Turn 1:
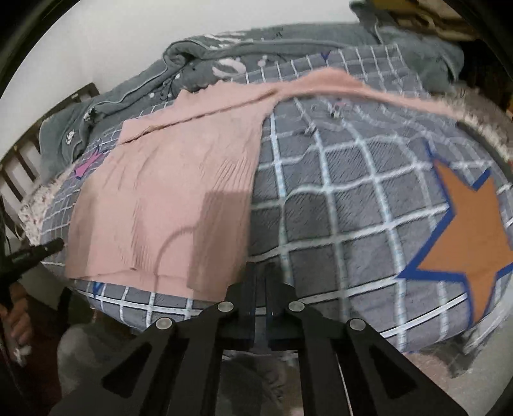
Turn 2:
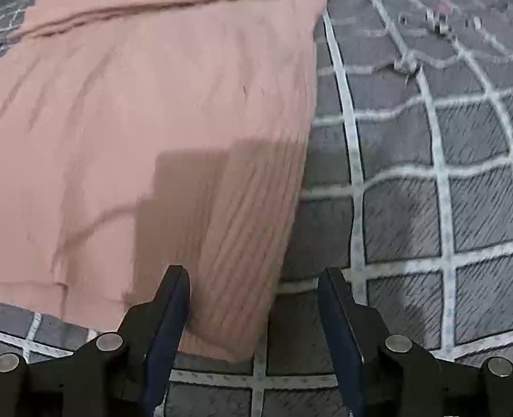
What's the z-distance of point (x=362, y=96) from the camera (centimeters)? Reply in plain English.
I'd estimate 16.7 centimeters.
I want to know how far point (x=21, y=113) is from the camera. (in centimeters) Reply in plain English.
I'd say 21.1 centimeters.
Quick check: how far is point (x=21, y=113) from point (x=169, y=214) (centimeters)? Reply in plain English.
It comes to 16.2 centimeters.
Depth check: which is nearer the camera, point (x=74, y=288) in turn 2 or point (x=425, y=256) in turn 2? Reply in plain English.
Point (x=425, y=256) in turn 2.
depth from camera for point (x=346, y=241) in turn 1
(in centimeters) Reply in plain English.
Point (x=346, y=241) in turn 1 sits about 12.4 centimeters away.
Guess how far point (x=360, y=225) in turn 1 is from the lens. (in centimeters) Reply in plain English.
That's 12.5 centimeters.
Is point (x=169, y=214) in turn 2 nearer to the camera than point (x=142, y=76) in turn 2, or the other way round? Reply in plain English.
Point (x=169, y=214) in turn 2 sits closer.
